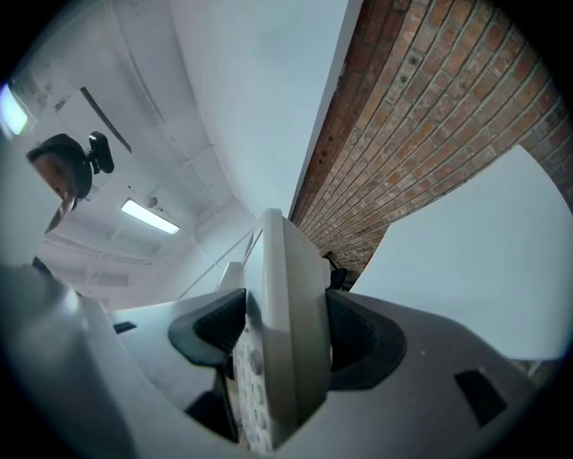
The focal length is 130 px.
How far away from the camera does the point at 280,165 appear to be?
1010mm

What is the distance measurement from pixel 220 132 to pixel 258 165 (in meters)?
0.696

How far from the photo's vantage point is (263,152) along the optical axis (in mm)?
1046

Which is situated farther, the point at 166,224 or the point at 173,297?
the point at 173,297

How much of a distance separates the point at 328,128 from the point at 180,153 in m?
2.057

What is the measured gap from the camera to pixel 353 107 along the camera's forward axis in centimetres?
47.2

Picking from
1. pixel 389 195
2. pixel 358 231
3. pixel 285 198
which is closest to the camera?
pixel 389 195

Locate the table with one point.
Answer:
[474,268]

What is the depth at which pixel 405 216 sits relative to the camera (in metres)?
0.637

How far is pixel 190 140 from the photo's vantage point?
1.525 metres

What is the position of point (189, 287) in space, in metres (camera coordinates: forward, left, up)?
(2.524, 2.173, -1.425)

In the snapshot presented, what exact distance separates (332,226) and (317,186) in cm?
45.6

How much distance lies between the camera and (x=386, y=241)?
25.97 inches

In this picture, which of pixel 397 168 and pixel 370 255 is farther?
pixel 370 255

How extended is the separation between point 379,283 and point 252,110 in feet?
4.024

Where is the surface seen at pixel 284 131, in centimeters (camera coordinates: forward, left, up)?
(71.8, 0.8, 55.4)

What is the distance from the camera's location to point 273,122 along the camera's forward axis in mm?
719

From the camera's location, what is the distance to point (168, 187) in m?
1.794
